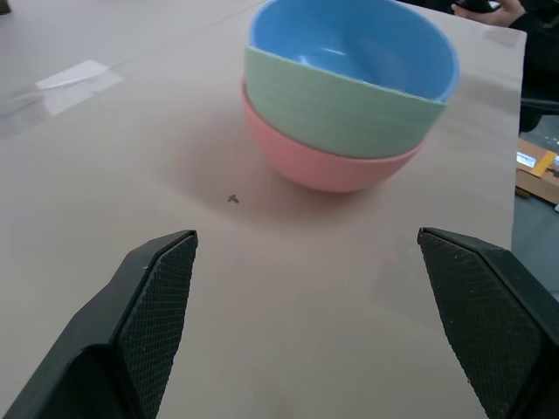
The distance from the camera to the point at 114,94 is 0.334 m.
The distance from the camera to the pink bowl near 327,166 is 0.211 m.
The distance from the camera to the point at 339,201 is 0.253 m.
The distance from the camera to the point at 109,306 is 0.062 m.
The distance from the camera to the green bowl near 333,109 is 0.183 m.
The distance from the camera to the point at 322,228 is 0.233 m.
